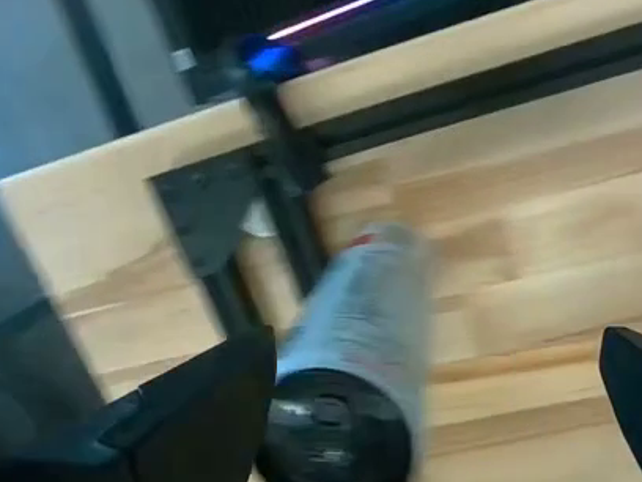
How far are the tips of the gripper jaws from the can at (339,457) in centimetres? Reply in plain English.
Around 6.6 centimeters to the can at (339,457).
